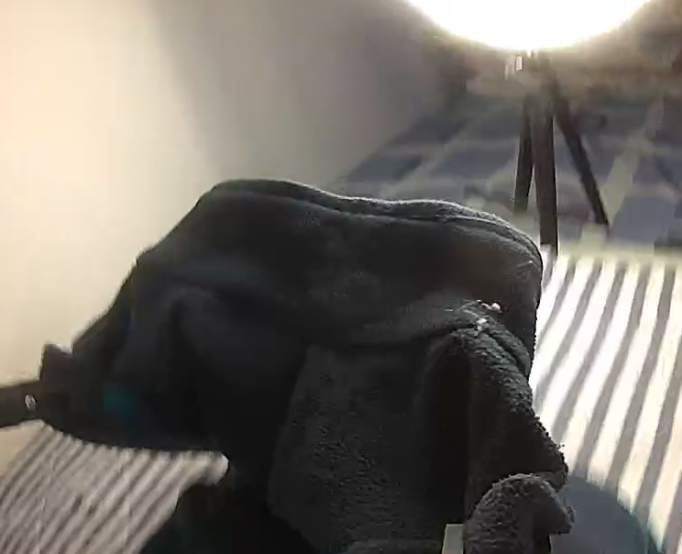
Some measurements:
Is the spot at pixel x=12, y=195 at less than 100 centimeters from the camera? Yes
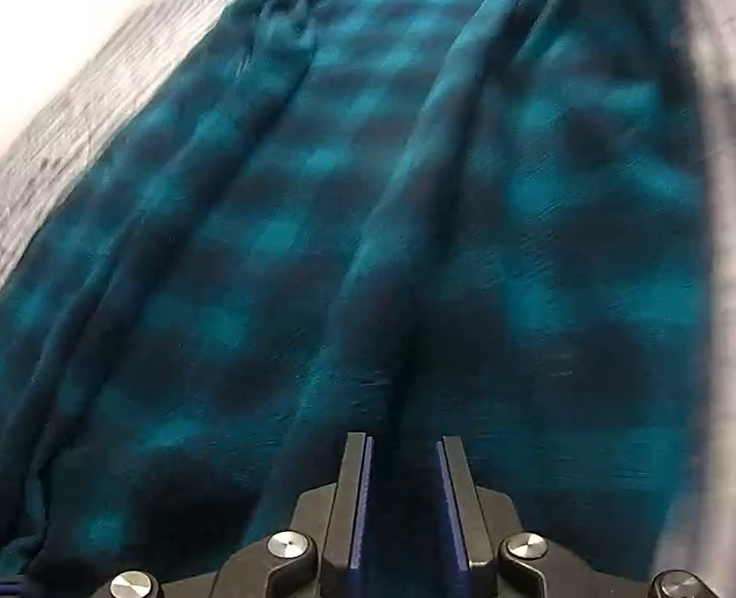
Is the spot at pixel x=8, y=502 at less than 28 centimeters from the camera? Yes
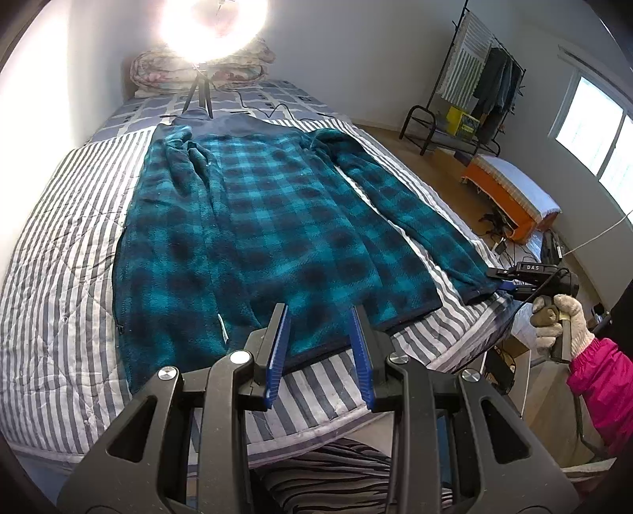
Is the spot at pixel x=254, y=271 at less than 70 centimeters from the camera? Yes
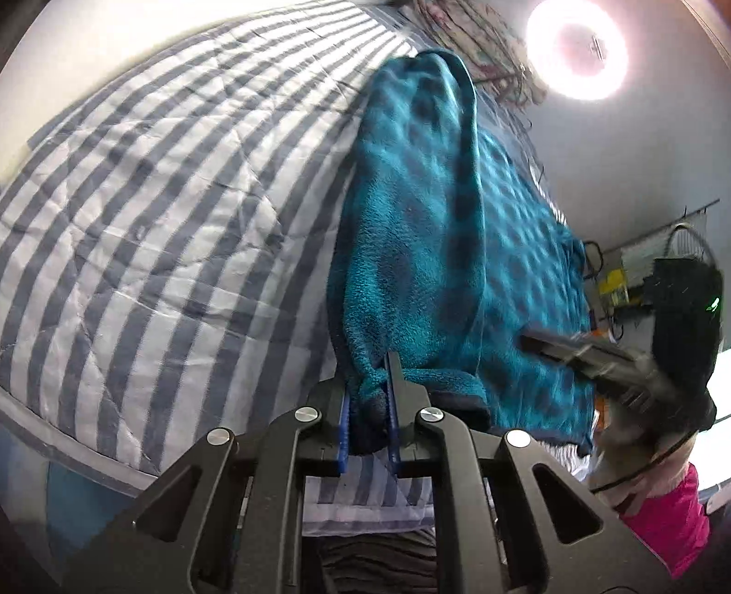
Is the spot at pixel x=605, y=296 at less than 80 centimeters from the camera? No
